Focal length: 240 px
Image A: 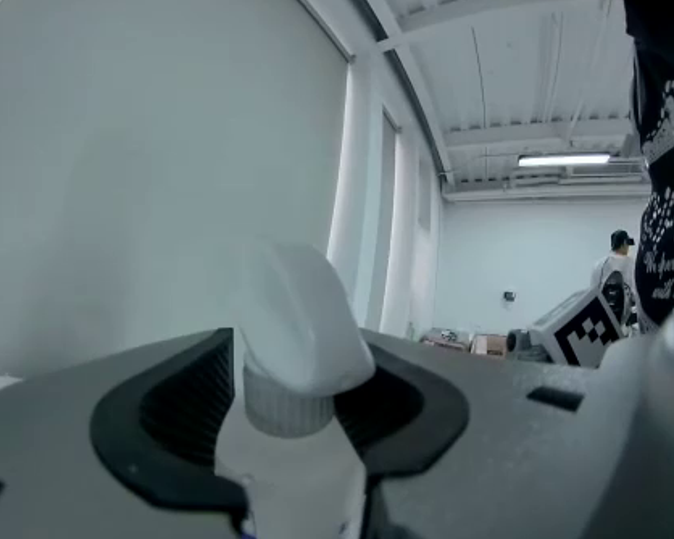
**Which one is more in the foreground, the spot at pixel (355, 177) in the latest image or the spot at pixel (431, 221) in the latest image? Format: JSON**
{"value": "spot at pixel (355, 177) in the latest image"}

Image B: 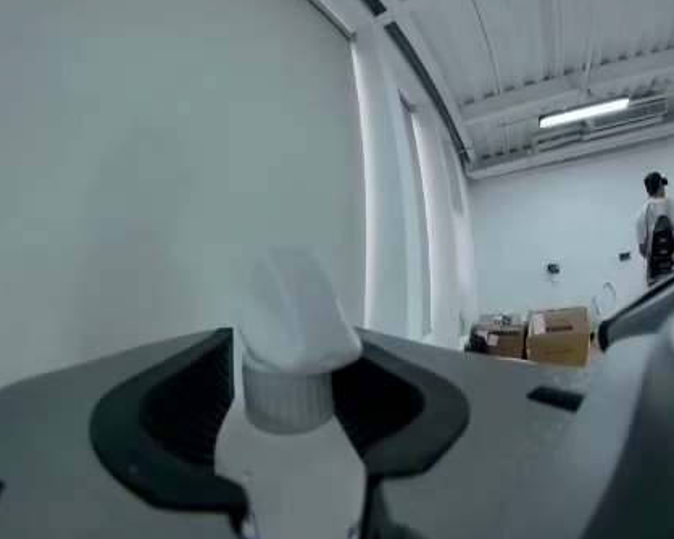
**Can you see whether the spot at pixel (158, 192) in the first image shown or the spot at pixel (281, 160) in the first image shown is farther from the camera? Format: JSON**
{"value": "spot at pixel (281, 160) in the first image shown"}

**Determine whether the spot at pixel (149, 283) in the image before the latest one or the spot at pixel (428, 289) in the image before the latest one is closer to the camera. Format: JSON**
{"value": "spot at pixel (149, 283) in the image before the latest one"}

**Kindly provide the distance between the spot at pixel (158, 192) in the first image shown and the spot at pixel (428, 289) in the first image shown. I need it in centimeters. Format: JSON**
{"value_cm": 303.8}

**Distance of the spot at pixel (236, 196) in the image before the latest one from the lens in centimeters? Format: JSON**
{"value_cm": 76.2}

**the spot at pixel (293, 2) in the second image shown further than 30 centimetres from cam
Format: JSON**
{"value": true}

